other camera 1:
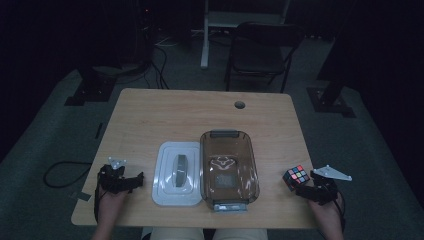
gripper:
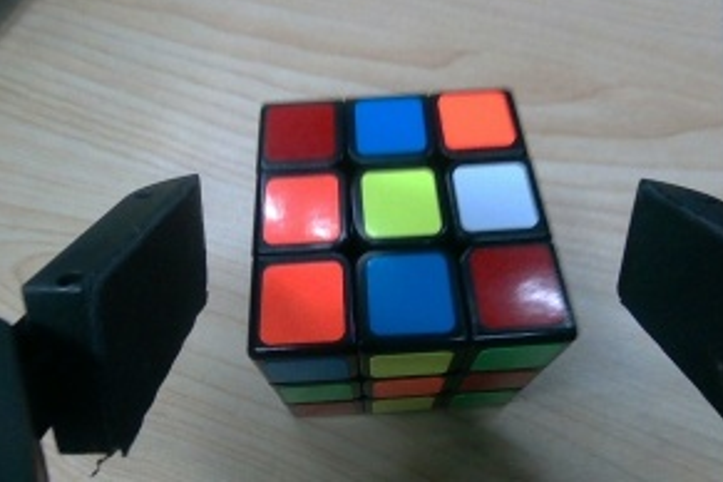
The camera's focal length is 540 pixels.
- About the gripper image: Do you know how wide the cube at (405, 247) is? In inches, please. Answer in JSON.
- {"estimate_in": 2.1}
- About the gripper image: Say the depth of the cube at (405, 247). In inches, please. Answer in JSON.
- {"estimate_in": 3.6}
